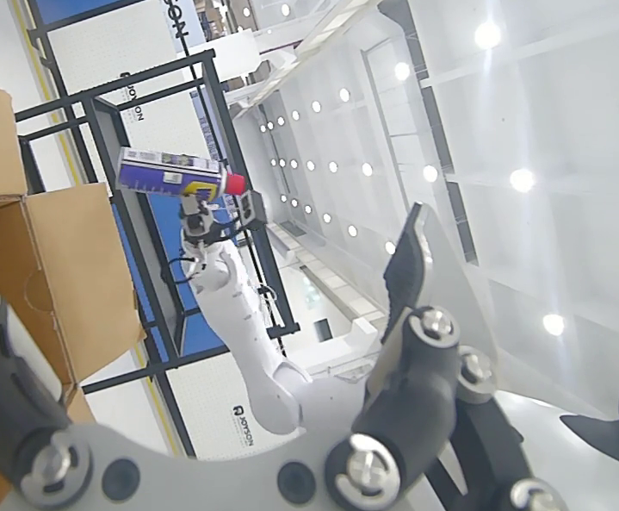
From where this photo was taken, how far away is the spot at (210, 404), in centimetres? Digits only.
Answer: 342.9
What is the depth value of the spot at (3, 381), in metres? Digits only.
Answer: 0.070
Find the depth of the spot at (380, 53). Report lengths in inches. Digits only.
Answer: 233.1
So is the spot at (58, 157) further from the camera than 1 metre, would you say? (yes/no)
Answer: yes
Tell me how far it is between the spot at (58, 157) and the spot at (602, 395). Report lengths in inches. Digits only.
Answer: 231.0
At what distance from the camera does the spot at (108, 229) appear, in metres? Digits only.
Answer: 0.513
